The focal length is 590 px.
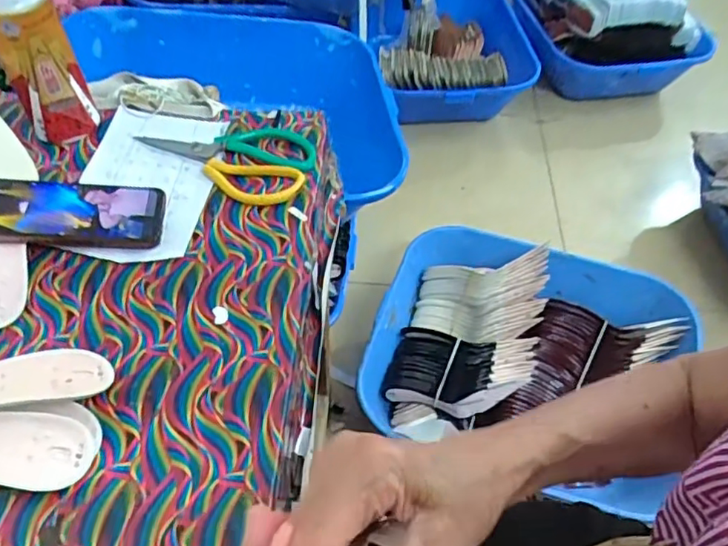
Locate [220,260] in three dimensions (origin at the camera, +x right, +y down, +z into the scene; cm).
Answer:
(-13.0, -1.1, 52.4)

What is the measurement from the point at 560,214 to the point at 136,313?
1.529 metres

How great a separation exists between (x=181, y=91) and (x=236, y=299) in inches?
14.62

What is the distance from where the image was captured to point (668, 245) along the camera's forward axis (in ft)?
5.095

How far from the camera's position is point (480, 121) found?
6.245ft

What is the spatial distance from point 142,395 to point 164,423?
0.105ft

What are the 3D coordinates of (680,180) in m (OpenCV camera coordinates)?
(0.982, -0.285, 1.874)

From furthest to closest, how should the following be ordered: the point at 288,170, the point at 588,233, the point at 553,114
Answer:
the point at 553,114
the point at 588,233
the point at 288,170

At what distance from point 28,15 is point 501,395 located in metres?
0.886

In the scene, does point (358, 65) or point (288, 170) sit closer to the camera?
point (288, 170)

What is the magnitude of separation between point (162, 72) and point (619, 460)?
3.689ft

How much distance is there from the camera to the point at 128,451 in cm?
41.0

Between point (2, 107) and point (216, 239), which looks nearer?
point (216, 239)

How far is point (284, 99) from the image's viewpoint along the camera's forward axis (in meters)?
1.282

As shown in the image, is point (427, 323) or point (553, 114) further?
point (553, 114)

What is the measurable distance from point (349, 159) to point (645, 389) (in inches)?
32.41

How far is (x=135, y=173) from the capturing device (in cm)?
58.5

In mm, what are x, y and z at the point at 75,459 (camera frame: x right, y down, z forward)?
(-200, 129, 394)

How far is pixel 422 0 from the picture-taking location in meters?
1.790

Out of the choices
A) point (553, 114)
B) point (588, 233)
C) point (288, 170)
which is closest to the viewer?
point (288, 170)

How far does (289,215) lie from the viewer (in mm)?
561

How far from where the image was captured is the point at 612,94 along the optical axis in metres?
2.045

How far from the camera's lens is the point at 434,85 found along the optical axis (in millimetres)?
1639
